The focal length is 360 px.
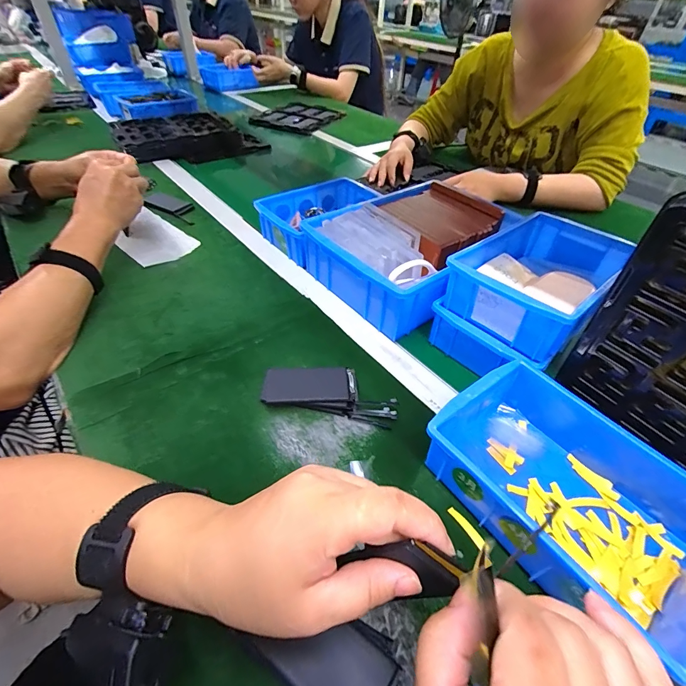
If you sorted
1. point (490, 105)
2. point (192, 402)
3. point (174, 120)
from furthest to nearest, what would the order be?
point (174, 120)
point (490, 105)
point (192, 402)

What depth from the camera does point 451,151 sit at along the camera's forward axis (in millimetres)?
973

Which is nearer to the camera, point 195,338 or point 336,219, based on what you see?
point 195,338

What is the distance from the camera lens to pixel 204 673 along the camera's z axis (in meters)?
0.22

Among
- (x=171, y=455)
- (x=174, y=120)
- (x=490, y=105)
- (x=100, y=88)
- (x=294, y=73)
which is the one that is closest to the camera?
(x=171, y=455)

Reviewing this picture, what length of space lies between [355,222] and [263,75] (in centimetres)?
133.7

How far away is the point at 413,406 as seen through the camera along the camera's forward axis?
375 mm

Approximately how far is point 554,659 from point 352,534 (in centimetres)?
7.9

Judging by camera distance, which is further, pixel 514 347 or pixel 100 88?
pixel 100 88

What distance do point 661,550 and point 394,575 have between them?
0.25 metres

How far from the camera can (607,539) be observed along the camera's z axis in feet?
0.92

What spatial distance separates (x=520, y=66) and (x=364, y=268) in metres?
0.71

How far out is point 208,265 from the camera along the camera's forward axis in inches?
22.10

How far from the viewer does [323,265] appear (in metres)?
0.51

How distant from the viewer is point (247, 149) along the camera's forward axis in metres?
0.93

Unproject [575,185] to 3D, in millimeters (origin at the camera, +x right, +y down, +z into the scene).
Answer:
(469, -317, 719)

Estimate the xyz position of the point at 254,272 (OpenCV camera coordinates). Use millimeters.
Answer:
(-137, -109, 552)

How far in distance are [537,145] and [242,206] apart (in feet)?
2.70

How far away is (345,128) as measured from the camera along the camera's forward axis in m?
1.19

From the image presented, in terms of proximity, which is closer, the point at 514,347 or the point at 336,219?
the point at 514,347

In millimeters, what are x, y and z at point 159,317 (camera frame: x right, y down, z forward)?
(-238, -33, 463)

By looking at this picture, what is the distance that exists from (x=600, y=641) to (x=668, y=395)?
0.709ft

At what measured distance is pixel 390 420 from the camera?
35.8 cm
